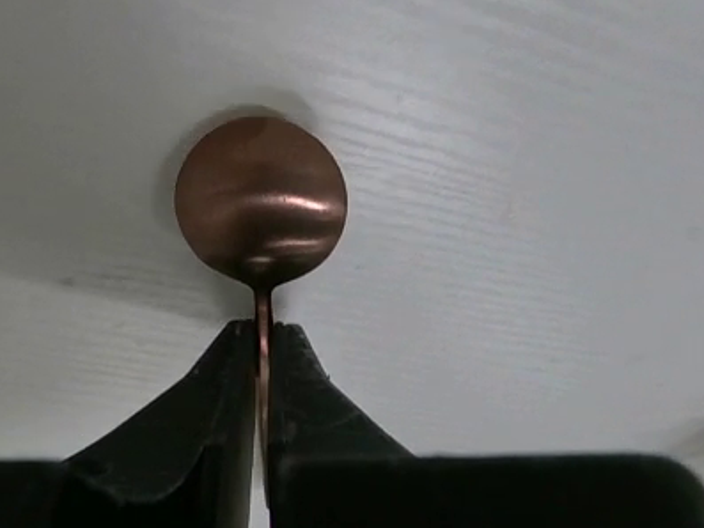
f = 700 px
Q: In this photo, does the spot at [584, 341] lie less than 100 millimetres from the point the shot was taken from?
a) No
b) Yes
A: a
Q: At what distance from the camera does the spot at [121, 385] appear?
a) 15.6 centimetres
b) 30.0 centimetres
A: a
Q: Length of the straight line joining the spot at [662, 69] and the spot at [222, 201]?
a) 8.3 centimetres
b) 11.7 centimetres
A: a
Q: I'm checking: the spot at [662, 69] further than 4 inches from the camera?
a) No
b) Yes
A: b
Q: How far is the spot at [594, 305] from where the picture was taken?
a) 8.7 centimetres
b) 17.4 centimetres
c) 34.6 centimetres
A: b
